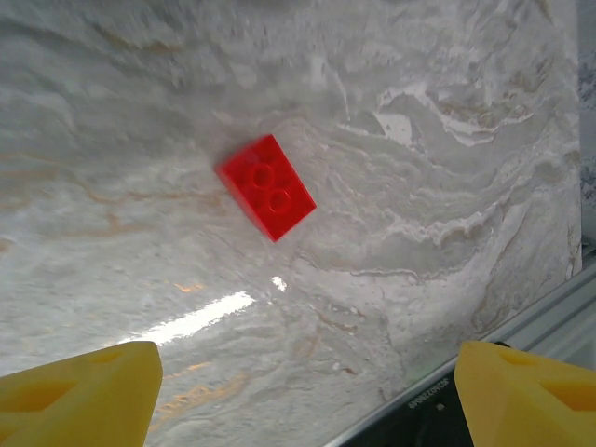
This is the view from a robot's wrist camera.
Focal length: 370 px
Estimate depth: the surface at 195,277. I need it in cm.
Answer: Approx. 20.1 centimeters
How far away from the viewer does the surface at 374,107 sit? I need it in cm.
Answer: Approx. 24.0 centimeters
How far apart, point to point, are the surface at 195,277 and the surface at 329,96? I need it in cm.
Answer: Approx. 13.3 centimeters
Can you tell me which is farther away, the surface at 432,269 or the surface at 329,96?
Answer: The surface at 432,269
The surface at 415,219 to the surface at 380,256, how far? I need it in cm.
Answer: Approx. 4.0 centimeters
